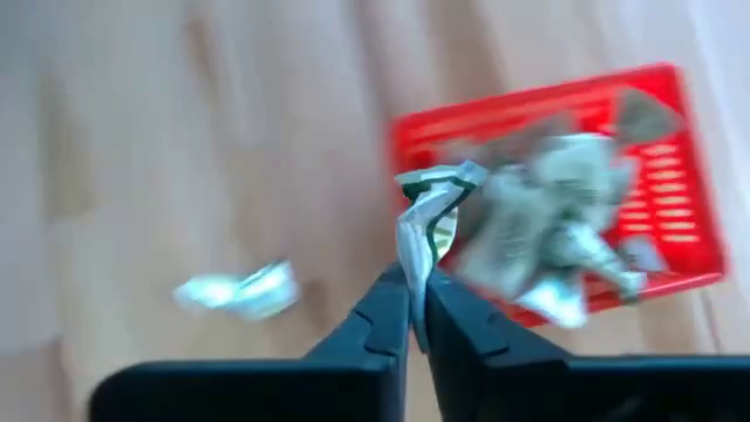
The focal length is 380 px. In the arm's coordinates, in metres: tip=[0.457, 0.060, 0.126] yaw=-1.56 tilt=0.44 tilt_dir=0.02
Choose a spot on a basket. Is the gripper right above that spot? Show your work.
Basket: at (656, 129)
Going straight down, the gripper lands at: (398, 259)
Gap right in the picture ≈ 0.136 m
Gap up in the picture ≈ 0.071 m
Picture right, in the arm's axes = (cos(yaw), sin(yaw)) = (cos(-1.56), sin(-1.56)) = (0.011, -1.000)
Picture up, in the arm's axes = (-sin(yaw), cos(yaw)) = (1.000, 0.011)
Move = gap right × picture right + gap up × picture up = 0.136 × (0.011, -1.000) + 0.071 × (1.000, 0.011) = (0.072, -0.135) m
New position = tip + move = (0.457, 0.060) + (0.072, -0.135) = (0.529, -0.075) m
Distance to move = √(0.072² + (-0.135)²) = 0.153 m
Lined up (within 0.02 m)? 0.153 ≥ 0.02, so no
